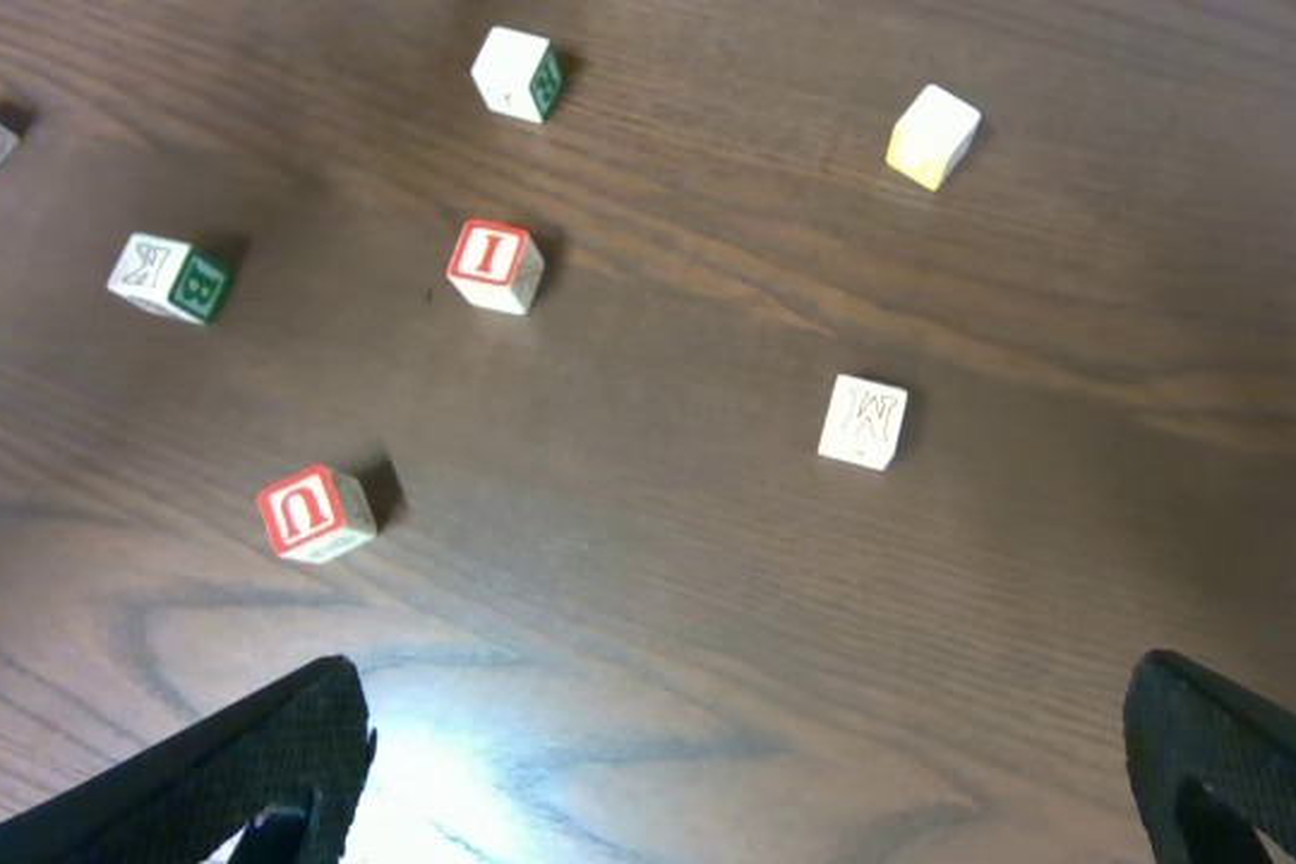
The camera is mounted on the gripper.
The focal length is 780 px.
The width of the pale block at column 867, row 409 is 1.2 inches.
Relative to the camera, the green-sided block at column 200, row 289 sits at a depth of 14.5 inches.
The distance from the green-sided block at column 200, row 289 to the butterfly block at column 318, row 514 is 5.5 inches.
